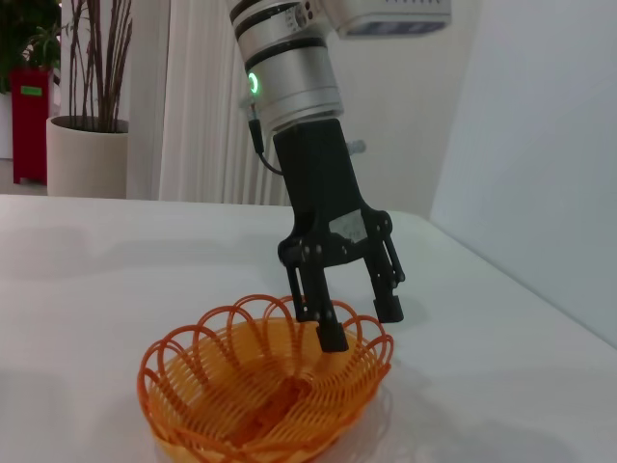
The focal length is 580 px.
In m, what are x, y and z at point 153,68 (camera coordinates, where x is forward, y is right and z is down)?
(1.501, -0.411, -0.418)

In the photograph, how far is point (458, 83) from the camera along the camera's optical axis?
796mm

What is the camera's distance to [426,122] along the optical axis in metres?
0.880

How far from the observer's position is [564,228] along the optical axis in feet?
1.953

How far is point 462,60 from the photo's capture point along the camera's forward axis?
31.16 inches

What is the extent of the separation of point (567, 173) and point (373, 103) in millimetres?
536

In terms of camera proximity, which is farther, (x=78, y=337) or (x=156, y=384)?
(x=78, y=337)

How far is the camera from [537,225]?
0.632 metres

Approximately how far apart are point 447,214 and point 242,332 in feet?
1.587

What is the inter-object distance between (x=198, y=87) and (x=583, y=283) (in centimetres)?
113.5

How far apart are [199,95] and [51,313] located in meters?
1.118

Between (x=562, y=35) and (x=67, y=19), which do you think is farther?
(x=67, y=19)

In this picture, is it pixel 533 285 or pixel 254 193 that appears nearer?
pixel 533 285

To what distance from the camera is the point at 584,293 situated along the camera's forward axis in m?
0.568

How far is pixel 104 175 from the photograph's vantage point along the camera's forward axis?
1951 millimetres

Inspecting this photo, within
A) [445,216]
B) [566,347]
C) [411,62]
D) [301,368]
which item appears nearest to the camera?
[301,368]

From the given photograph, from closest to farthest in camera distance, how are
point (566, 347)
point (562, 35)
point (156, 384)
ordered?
point (156, 384)
point (566, 347)
point (562, 35)

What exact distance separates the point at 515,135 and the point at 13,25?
2.202 metres

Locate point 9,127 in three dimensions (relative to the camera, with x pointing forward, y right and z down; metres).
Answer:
(2.456, -1.272, -0.438)

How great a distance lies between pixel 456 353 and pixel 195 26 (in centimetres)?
119.5

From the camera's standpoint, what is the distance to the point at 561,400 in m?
0.431

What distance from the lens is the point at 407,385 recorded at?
41.9 centimetres

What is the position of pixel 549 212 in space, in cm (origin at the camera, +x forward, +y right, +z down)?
(61.5, 24.6, -2.1)
